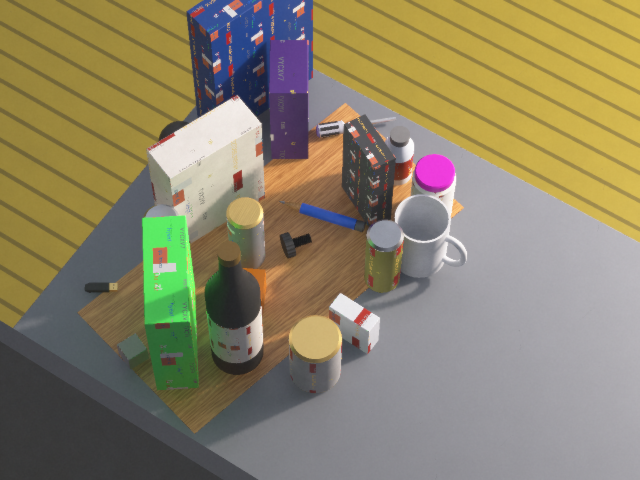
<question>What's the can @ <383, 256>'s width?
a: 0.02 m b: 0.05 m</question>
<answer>b</answer>
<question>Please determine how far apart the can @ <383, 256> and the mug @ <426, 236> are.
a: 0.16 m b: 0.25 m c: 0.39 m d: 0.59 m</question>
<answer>a</answer>
